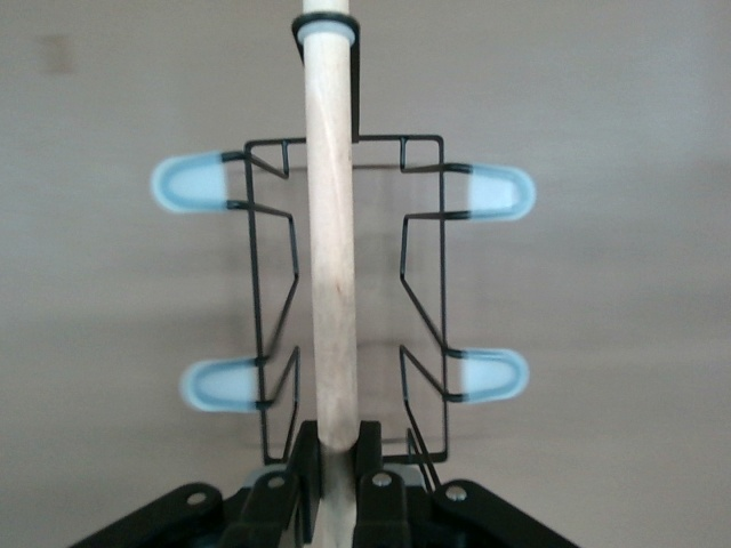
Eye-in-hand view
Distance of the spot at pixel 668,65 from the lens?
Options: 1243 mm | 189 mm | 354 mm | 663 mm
354 mm
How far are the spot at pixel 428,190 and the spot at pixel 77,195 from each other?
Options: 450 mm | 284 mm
284 mm
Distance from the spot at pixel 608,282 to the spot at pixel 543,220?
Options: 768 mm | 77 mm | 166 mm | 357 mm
77 mm
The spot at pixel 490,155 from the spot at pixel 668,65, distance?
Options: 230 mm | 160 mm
160 mm
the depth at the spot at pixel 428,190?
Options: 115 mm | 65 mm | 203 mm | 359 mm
359 mm
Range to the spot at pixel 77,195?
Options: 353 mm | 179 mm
353 mm
